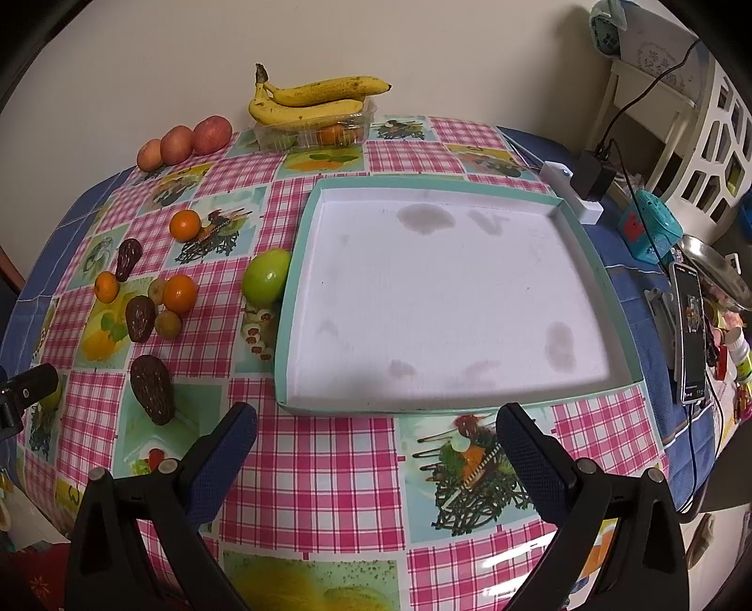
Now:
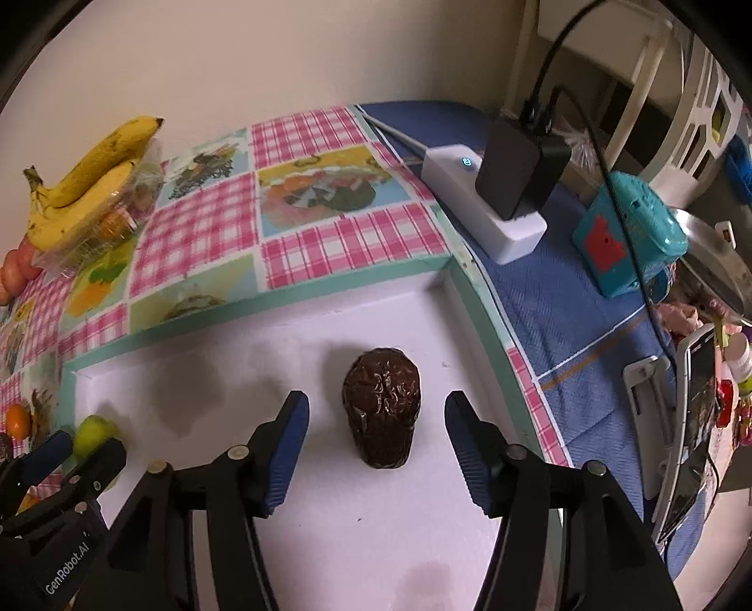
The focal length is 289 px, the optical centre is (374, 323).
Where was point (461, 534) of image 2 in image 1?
[573, 313]
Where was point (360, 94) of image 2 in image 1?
[498, 120]
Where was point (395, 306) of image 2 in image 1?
[535, 217]
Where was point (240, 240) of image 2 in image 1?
[453, 169]
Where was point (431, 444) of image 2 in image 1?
[555, 269]
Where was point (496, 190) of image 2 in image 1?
[579, 184]
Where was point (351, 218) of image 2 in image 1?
[511, 179]
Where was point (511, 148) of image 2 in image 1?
[589, 164]
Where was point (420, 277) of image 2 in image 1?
[547, 207]
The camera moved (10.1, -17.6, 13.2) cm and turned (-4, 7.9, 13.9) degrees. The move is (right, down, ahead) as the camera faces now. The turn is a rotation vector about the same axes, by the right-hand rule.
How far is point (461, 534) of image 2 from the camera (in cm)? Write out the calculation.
Match in image 1: (573, 313)
Lens distortion: too large to triangulate
Depth ≈ 11.5 cm
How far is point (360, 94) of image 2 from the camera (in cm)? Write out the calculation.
Match in image 1: (498, 120)
Lens distortion: too large to triangulate
Depth ≈ 30.3 cm
